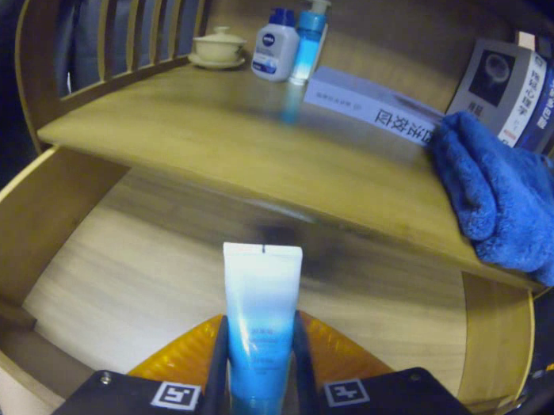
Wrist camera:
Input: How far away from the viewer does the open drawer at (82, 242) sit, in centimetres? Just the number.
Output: 22.7
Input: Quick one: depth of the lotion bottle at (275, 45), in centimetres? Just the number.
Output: 28.1
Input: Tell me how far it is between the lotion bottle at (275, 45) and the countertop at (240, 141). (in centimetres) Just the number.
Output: 21.5
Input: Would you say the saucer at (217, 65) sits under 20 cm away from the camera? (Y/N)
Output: N.
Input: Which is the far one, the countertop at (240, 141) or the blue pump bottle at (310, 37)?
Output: blue pump bottle
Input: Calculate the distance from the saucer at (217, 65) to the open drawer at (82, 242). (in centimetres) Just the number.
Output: 32.4
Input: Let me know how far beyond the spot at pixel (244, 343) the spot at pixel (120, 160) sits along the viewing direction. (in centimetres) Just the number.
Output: 3.9
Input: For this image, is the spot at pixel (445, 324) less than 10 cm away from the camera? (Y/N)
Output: N.
